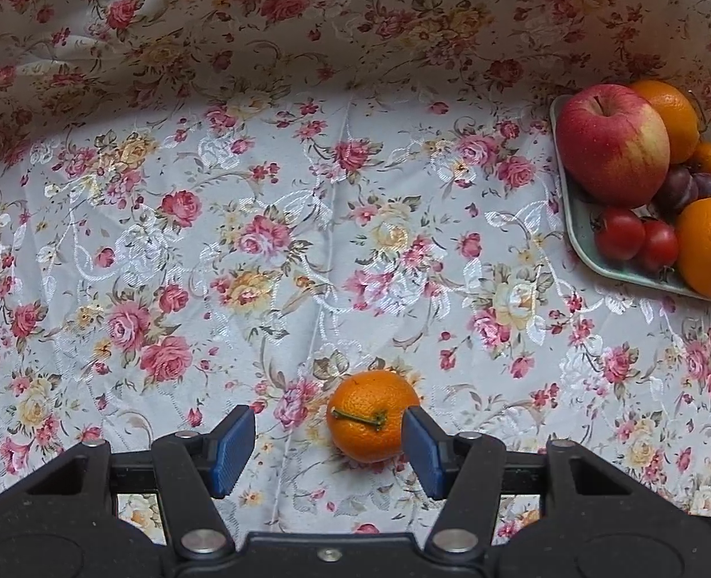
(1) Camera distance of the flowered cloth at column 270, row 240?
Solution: 23.0 centimeters
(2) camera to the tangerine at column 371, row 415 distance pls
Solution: 17.5 centimeters
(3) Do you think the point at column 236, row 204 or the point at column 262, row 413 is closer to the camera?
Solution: The point at column 262, row 413
